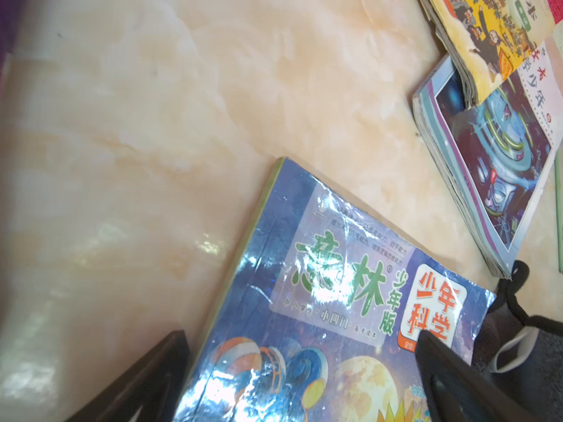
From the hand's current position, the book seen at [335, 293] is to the right.
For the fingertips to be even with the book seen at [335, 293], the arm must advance 3 cm.
